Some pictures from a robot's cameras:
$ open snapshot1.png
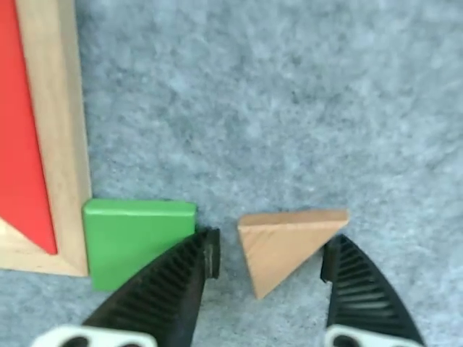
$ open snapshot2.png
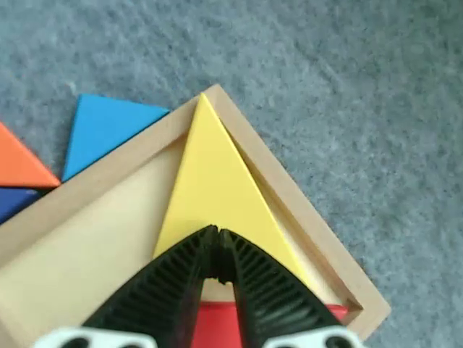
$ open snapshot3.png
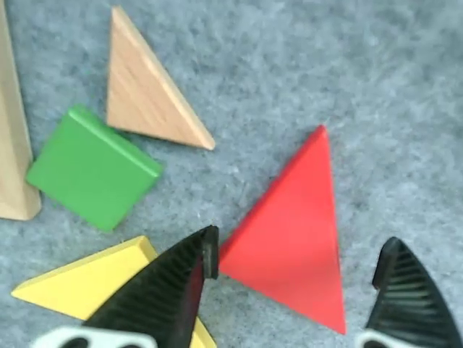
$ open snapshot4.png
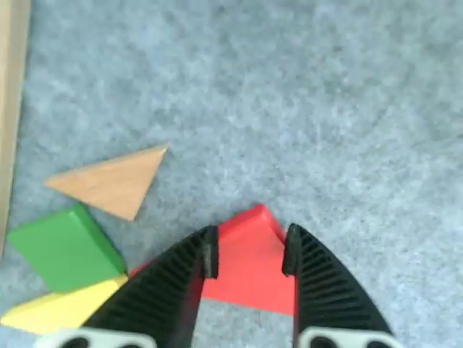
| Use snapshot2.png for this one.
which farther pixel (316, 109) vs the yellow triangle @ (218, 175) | pixel (316, 109) |
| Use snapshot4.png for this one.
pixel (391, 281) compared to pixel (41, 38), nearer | pixel (41, 38) |
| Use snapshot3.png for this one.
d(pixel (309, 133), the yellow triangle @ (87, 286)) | 0.11 m |
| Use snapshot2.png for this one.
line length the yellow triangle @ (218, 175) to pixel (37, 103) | 0.08 m |
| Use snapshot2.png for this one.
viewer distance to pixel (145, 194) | 0.13 m |
